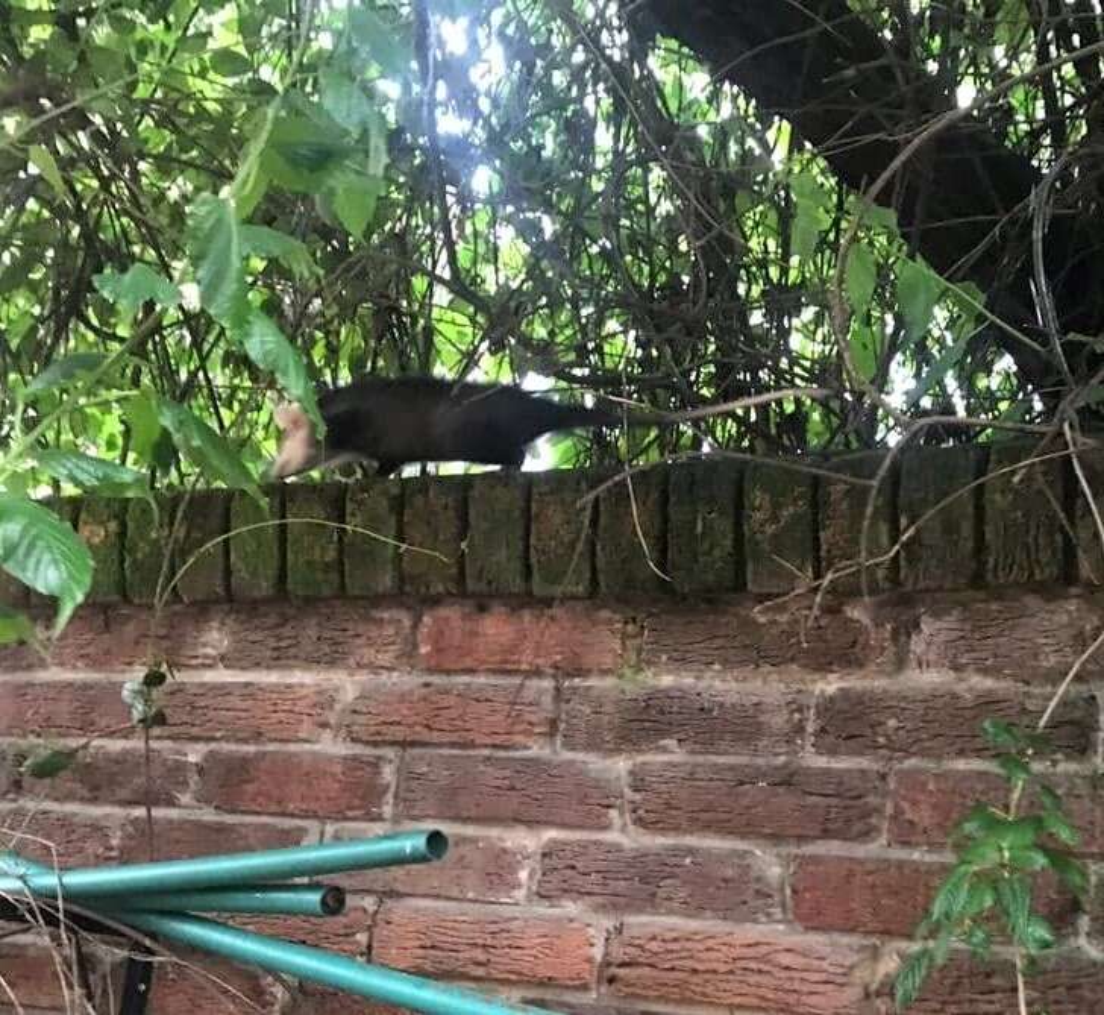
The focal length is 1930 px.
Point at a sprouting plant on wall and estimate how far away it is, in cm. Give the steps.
Location: (1001, 868)
Endpoints: (904, 1008), (1047, 738)
Size in pixels = √((1047 − 904)² + (1008 − 738)²) = 306 px
True size ≈ 20.6 cm
Depth = focal length × true size / size in pixels = 1930 × 20.6 / 306 = 129.9 cm
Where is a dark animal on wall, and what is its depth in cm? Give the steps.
Location: (425, 425)
Endpoints: (282, 434), (658, 416)
Size in pixels = √((658 − 282)² + (434 − 416)²) = 376 px
True size ≈ 37.9 cm
Depth = focal length × true size / size in pixels = 1930 × 37.9 / 376 = 194.5 cm
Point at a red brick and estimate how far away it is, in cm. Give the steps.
Location: (937, 721)
Endpoints: (813, 724), (1095, 718)
Size in pixels = √((1095 − 813)² + (724 − 718)²) = 282 px
True size ≈ 21.9 cm
Depth = focal length × true size / size in pixels = 1930 × 21.9 / 282 = 149.9 cm
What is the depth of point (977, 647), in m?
1.489
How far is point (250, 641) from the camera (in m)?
1.731
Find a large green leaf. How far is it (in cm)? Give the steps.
Location: (217, 257)
Endpoints: (207, 194), (226, 320)
Size in pixels = √((226 − 207)² + (320 − 194)²) = 127 px
True size ≈ 7.9 cm
Depth = focal length × true size / size in pixels = 1930 × 7.9 / 127 = 120.1 cm
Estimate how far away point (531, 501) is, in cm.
163.9
